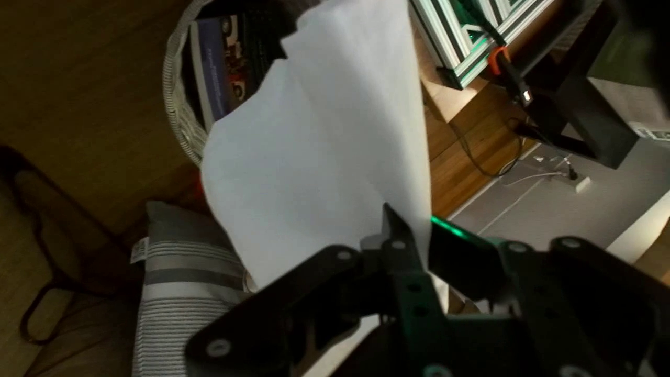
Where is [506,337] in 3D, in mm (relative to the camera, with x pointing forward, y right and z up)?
(85, 38, -33)

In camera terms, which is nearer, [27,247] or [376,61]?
[376,61]

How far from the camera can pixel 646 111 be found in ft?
3.665

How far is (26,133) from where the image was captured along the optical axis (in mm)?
602

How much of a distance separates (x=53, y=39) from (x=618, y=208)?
1.628 meters

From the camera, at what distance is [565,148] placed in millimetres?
1503

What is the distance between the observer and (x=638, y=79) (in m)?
1.007

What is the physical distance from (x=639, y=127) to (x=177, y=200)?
1.409 meters

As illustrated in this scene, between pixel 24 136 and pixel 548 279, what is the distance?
0.748m

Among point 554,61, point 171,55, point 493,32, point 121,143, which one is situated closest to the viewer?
point 171,55

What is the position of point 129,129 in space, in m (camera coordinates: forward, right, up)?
(0.658, -0.358, 0.104)

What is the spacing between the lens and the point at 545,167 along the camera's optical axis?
1607 mm

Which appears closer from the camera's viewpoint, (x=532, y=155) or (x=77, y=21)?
(x=77, y=21)

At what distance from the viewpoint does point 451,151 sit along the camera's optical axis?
1609 mm

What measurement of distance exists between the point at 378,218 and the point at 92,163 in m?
0.661

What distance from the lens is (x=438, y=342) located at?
0.076 m

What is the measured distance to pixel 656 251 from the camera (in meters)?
1.096

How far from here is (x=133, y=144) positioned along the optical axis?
2.194ft

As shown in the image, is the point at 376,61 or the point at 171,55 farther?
the point at 171,55

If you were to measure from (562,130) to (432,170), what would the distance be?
0.533m

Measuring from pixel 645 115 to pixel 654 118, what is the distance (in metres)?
0.024

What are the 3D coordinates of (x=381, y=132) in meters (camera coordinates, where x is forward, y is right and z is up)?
(0.146, 0.016, 0.022)

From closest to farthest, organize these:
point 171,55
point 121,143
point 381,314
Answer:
1. point 381,314
2. point 171,55
3. point 121,143
